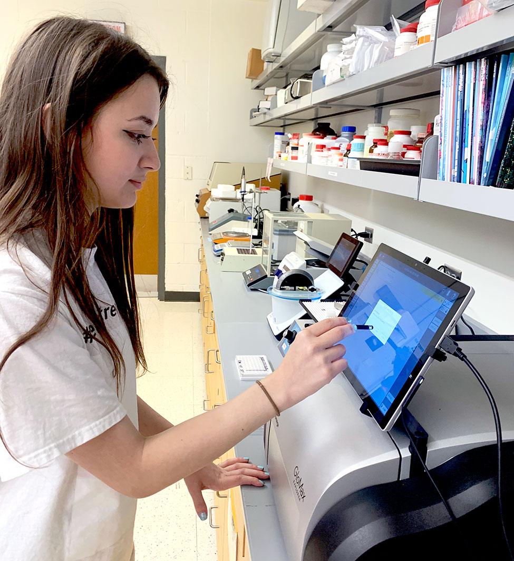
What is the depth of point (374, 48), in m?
1.43
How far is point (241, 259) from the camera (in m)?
2.71
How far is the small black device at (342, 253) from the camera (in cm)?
196.0
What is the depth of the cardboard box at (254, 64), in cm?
387.1
